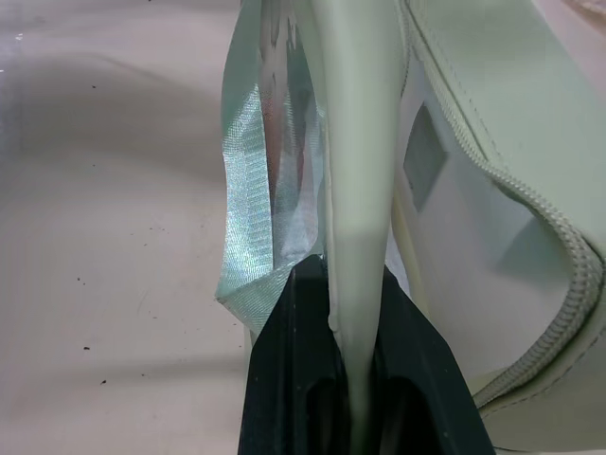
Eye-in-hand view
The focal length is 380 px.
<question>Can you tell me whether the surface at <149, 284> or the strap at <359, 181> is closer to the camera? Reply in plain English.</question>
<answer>The strap at <359, 181>.</answer>
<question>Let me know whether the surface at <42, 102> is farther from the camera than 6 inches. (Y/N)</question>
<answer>Y</answer>
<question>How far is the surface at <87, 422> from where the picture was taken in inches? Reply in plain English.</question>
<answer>I'd say 7 inches.</answer>
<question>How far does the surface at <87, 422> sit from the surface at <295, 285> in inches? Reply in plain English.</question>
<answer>About 6 inches, straight-line.</answer>
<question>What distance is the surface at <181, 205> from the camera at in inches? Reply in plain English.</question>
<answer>9 inches from the camera.</answer>
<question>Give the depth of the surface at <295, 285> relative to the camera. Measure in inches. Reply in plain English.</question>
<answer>Close to 3 inches.</answer>
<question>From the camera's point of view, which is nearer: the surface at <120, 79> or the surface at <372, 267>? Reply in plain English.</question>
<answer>It's the surface at <372, 267>.</answer>
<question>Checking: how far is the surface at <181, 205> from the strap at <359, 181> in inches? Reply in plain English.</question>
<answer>Just about 8 inches.</answer>
